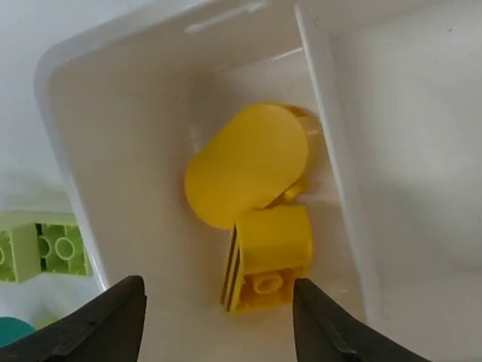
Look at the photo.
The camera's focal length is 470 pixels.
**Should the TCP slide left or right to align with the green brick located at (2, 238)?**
Going by the photo, left.

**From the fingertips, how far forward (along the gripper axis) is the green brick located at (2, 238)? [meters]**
Approximately 0.075 meters.

